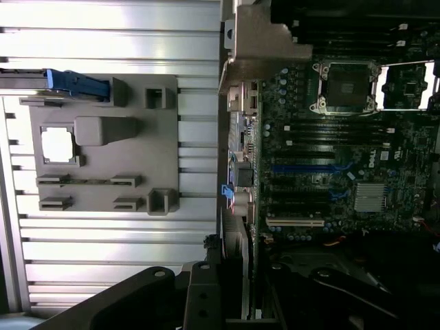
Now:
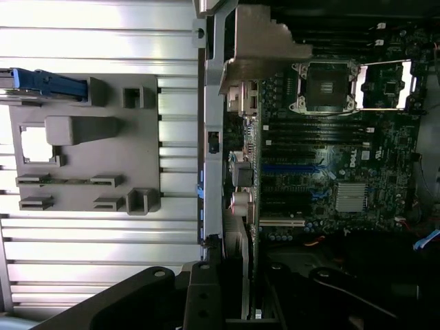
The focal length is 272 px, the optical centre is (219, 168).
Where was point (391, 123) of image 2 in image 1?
[410, 123]
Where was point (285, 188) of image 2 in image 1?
[304, 188]
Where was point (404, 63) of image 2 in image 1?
[427, 64]
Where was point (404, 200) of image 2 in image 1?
[423, 200]
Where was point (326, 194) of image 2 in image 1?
[345, 195]
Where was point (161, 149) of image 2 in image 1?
[180, 149]
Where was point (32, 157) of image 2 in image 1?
[51, 157]
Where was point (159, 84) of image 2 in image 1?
[179, 85]
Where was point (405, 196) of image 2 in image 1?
[423, 197]
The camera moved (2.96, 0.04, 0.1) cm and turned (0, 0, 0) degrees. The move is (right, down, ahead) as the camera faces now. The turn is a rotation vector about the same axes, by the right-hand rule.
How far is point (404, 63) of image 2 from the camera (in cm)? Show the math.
In image 1: (427, 64)
Lens distortion: small
With the camera's turn undone = (427, 64) rotated by (0, 0, 0) degrees = (427, 64)
Disparity in x = 427 - 404 = 23 px
Pixels from centre = 427 - 219 = 208 px
Depth = (focal length * move right - pixels from centre * move ahead) / disparity = (272 * 2.96 - 208 * 0.1) / 23 = (805.12 - 20.8) / 23 = 784.32 / 23 = 34.1 cm
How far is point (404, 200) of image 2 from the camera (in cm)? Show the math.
In image 1: (423, 200)
Lens distortion: small
With the camera's turn undone = (423, 200) rotated by (0, 0, 0) degrees = (423, 200)
Disparity in x = 423 - 404 = 19 px
Pixels from centre = 423 - 219 = 204 px
Depth = (focal length * move right - pixels from centre * move ahead) / disparity = (272 * 2.96 - 204 * 0.1) / 19 = (805.12 - 20.4) / 19 = 784.72 / 19 = 41.3 cm
